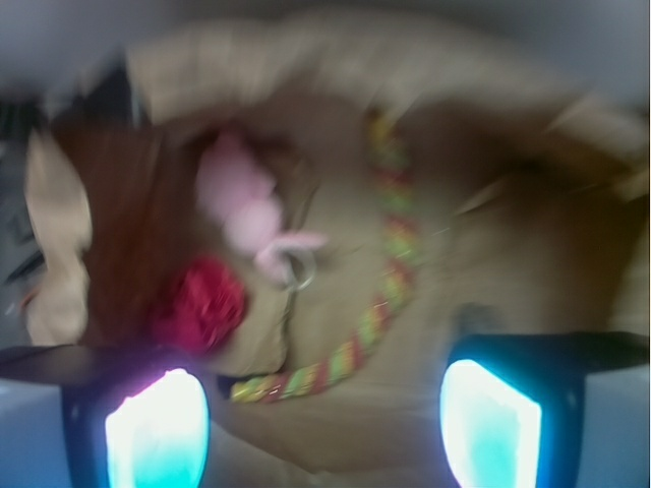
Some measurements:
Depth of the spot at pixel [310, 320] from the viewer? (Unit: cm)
About 22.4 cm from the camera.
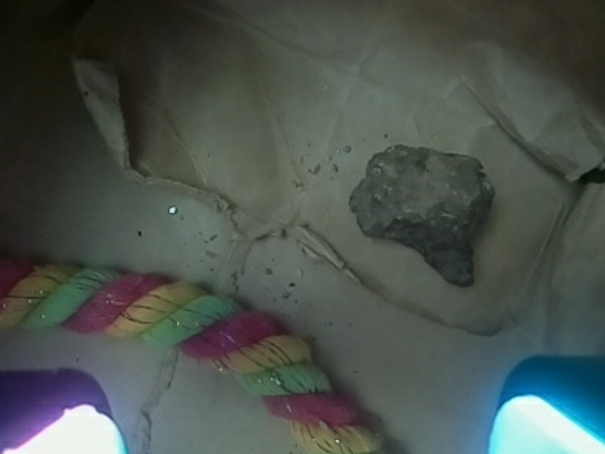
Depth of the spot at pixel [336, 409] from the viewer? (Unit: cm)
About 13.0 cm from the camera.
